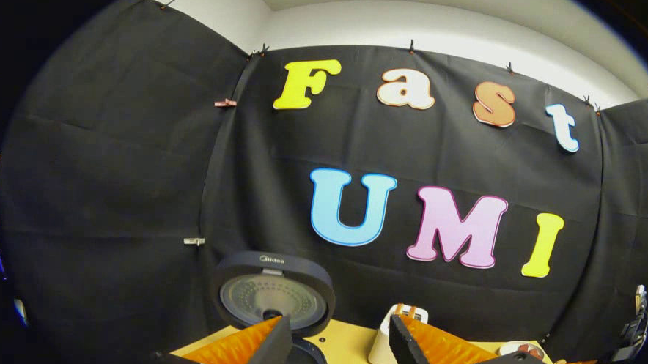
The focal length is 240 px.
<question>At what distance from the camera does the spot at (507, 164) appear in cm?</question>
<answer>About 71.8 cm</answer>
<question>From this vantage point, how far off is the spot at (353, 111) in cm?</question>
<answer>About 96.0 cm</answer>
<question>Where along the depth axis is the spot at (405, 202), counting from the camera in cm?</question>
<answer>About 83.6 cm</answer>
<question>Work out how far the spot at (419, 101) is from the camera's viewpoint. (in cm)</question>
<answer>About 88.1 cm</answer>
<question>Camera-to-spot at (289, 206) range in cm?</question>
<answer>About 97.8 cm</answer>
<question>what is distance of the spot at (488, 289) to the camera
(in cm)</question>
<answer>About 66.0 cm</answer>
